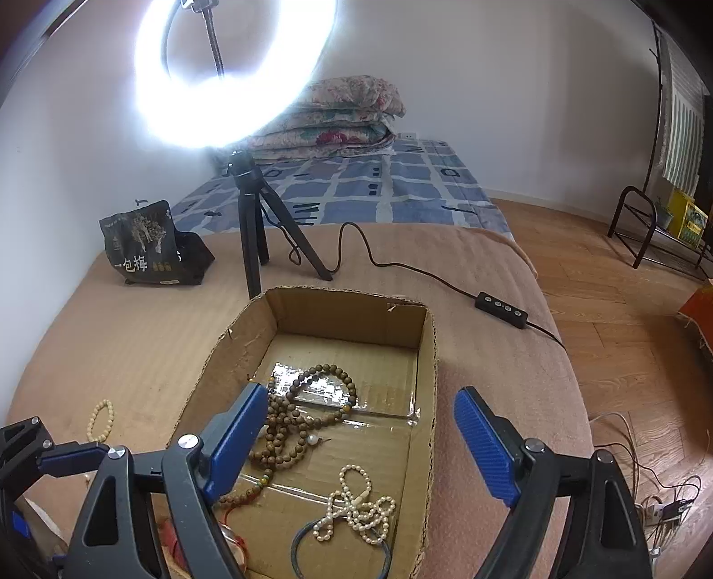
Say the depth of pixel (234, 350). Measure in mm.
229
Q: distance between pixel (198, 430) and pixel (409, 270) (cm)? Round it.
32
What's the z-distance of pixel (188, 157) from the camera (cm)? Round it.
84
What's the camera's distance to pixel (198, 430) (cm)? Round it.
17
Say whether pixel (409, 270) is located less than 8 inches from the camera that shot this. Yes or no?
no
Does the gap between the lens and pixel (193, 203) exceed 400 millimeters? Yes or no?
yes
